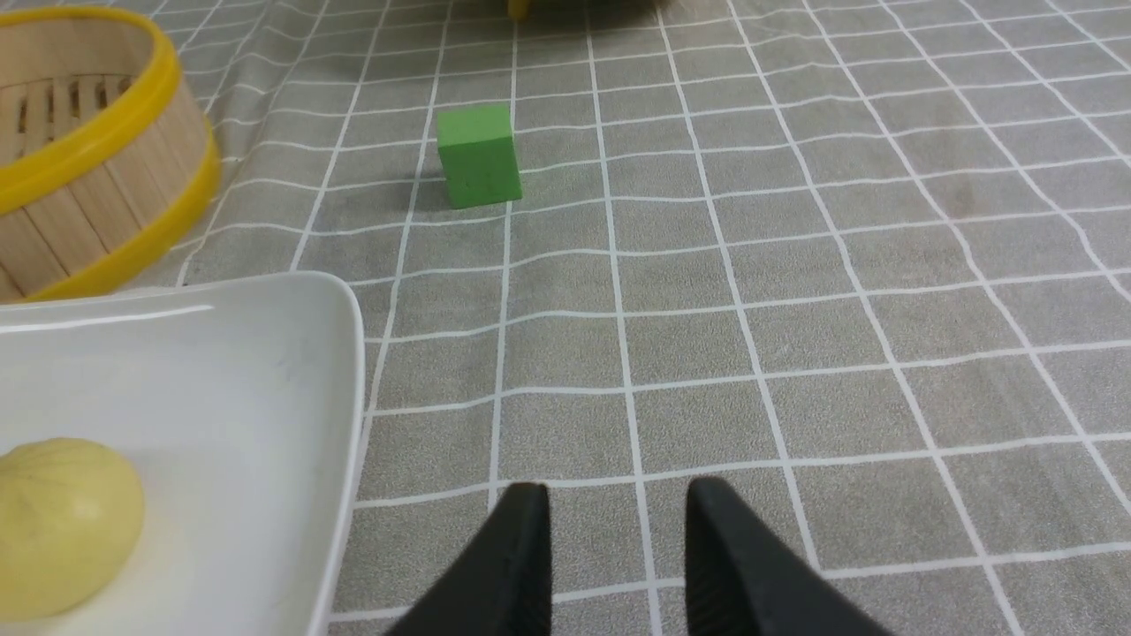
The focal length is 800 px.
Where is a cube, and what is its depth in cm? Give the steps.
Location: (473, 129)
Edge pixels: (470, 108), (485, 204)
Apparent size = sqrt((485 - 470)^2 + (204 - 108)^2) = 97 px
Real size ≈ 4.7 cm
Distance from the camera = focal length * real size / apparent size = 800 * 4.7 / 97 = 38.8 cm
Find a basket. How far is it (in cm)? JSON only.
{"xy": [108, 147], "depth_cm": 35.0}
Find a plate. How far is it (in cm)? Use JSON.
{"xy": [201, 376], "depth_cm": 30.7}
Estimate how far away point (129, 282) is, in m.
0.37
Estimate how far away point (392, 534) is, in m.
0.26
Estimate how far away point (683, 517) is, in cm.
25.4
